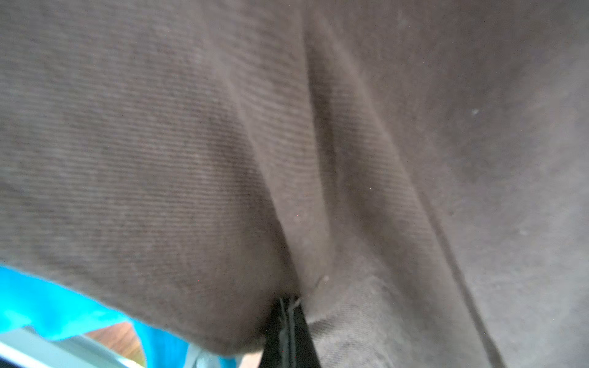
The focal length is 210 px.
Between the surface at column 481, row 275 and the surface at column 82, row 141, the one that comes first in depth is the surface at column 82, row 141.
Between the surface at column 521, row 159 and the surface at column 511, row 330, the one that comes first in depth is the surface at column 521, row 159.
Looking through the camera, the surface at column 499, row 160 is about 6.6 centimetres away.
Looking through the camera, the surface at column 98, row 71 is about 5.3 centimetres away.
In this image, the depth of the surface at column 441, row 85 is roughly 6.0 centimetres.
